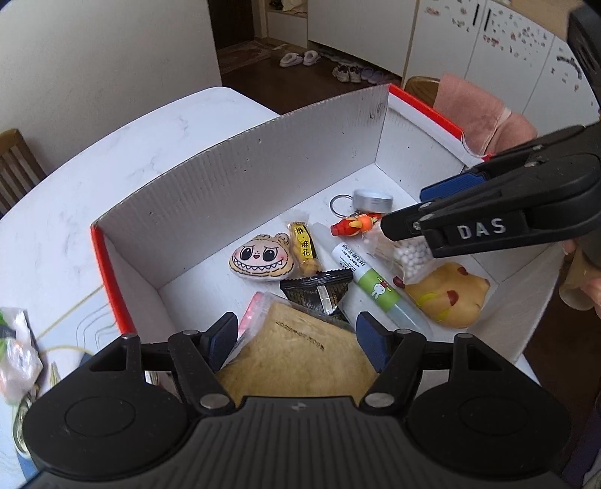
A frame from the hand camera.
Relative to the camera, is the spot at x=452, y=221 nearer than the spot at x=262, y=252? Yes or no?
yes
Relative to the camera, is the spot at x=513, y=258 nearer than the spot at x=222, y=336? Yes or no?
no
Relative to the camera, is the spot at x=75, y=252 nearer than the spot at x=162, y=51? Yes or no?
yes
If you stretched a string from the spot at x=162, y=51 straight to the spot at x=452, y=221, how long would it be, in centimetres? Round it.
119 centimeters
